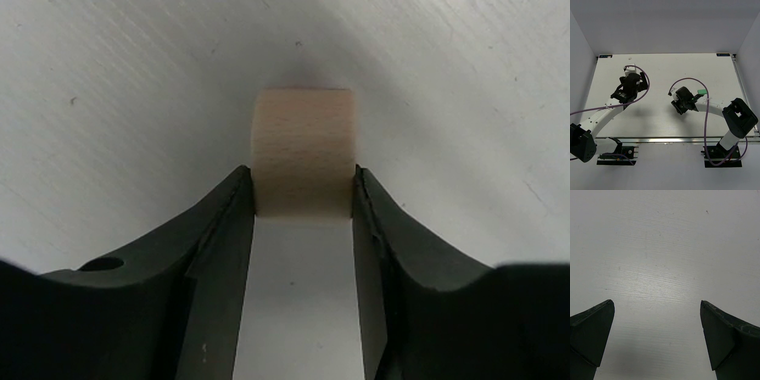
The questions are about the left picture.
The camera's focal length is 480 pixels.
The light tan wooden block at (x=302, y=146) sits 22 mm from the gripper's fingertips.
